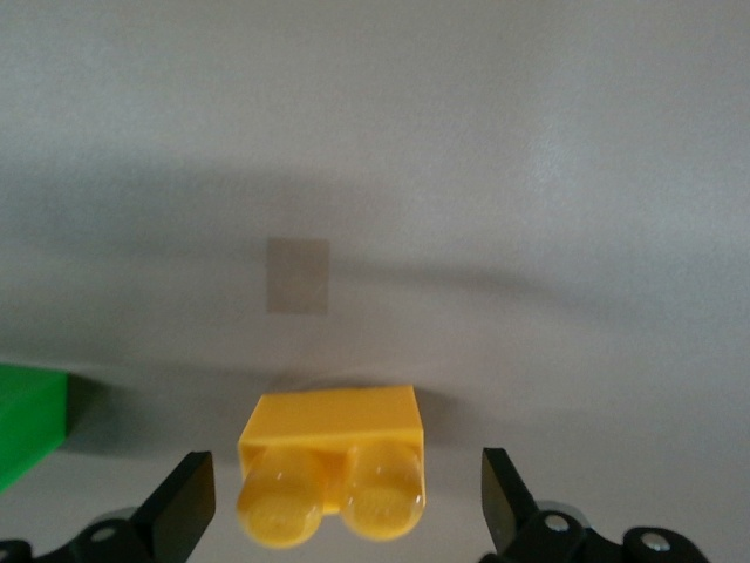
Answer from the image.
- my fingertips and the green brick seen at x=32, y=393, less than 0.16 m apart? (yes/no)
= yes
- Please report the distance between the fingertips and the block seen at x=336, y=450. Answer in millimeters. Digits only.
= 12
